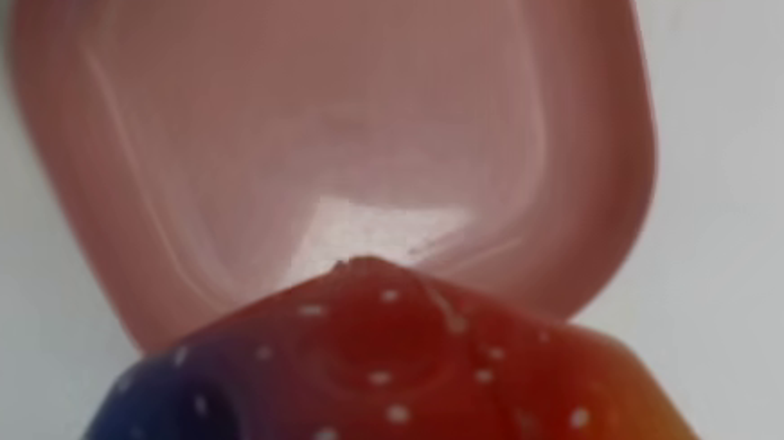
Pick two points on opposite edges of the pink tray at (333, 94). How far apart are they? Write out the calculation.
Physical size ≈ 14.5 cm
Edge pixels: (22, 114), (642, 65)
Size in the image = √((642 − 22)² + (114 − 65)²) = 622 px
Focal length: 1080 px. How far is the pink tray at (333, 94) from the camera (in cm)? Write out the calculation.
Depth = focal length × physical size ÷ size in the image = 1080 × 14.5 ÷ 622 = 25.2 cm
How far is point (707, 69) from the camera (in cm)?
27.6
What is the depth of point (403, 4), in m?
0.250
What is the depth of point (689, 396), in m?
0.304
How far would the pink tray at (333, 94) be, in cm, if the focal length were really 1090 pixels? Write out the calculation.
Depth = focal length × physical size ÷ size in the image = 1090 × 14.5 ÷ 622 = 25.4 cm
